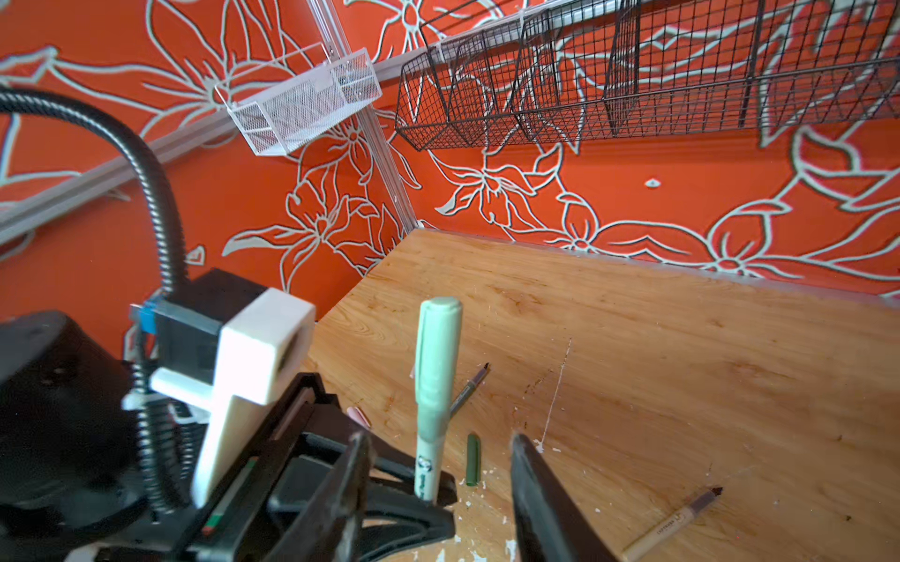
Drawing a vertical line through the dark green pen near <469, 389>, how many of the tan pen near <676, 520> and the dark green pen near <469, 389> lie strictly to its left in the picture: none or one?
none

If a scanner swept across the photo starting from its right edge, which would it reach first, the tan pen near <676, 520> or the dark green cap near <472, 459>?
the tan pen

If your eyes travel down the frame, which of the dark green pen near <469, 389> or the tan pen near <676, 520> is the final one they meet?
the tan pen

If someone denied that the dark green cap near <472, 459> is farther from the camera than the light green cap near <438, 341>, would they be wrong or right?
wrong

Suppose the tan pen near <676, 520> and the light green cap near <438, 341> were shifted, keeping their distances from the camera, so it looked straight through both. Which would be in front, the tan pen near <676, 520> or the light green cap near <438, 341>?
the light green cap

